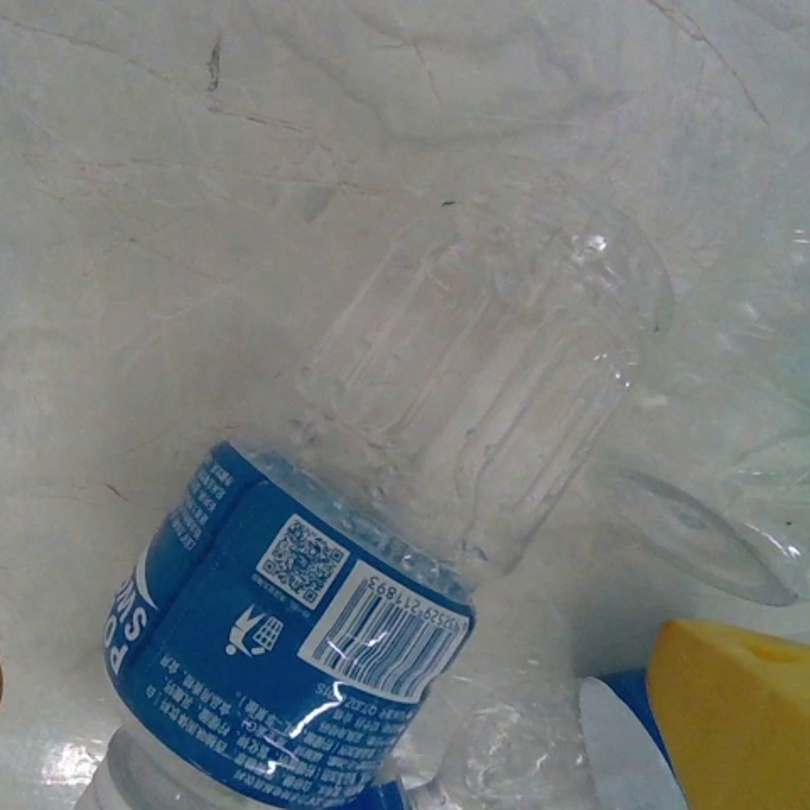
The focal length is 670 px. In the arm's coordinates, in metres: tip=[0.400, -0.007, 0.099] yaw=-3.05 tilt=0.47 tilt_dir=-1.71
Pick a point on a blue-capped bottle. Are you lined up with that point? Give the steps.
Blue-capped bottle: at (284, 625)
Spot straight below the gripper: (312, 625)
Offset right in the picture ≈ -0.005 m
Offset up in the picture ≈ -0.001 m
Picture right, in the arm's axes = (cos(yaw), sin(yaw)) = (cos(-3.05), sin(-3.05)) = (-0.996, -0.091)
Picture up, in the arm's axes = (-sin(yaw), cos(yaw)) = (0.091, -0.996)
Move = offset right * picture right + offset up * picture up = -0.005 * (-0.996, -0.091) + (-0.001) * (0.091, -0.996) = (0.005, 0.001) m
Goal = tip + move = (0.400, -0.007) + (0.005, 0.001) = (0.405, -0.006) m
Distance to move = sqrt(0.005^2 + 0.001^2) = 0.005 m
Lined up (within 0.02 m)? 0.005 < 0.02, so yes
